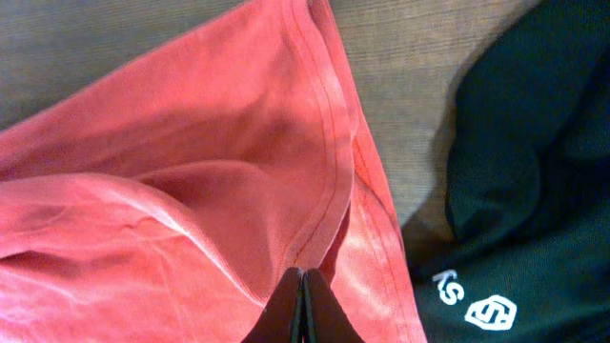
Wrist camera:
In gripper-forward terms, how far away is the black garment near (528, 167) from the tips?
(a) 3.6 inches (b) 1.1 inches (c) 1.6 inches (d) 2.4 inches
d

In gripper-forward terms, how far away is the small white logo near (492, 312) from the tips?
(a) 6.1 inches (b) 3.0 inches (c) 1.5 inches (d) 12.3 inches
c

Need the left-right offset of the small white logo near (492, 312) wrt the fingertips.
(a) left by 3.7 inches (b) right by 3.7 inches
b

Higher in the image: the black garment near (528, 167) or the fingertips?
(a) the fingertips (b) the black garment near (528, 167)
b

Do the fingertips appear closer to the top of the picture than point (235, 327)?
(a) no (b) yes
b

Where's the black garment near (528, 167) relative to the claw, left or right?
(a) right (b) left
a

